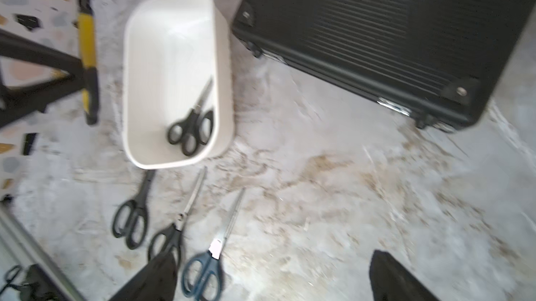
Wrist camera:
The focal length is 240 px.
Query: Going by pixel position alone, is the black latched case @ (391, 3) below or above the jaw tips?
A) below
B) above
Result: B
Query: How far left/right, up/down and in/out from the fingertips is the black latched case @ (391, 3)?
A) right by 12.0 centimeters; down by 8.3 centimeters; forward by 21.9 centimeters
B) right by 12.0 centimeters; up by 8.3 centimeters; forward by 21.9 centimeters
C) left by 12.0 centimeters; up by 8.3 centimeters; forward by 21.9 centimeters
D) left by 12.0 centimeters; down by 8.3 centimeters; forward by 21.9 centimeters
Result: B
